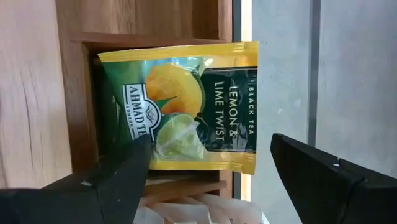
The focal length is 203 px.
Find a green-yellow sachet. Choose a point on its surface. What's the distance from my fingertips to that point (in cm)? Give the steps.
Where the fingertips would meet: pixel (217, 146), depth ≈ 10.9 cm
Green-yellow sachet: pixel (180, 106), depth ≈ 10.5 cm
Ahead = object depth - fingertip depth = 10.5 - 10.9 = -0.4 cm
Right of the fingertips ≈ -1.9 cm
Down from the fingertips ≈ -2.1 cm
Distance = √(ahead² + right² + down²) = √((-0.4)² + (-1.9)² + (-2.1)²) = 2.9 cm
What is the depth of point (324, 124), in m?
1.369
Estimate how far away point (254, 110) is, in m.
0.102
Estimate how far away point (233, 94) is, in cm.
10.2
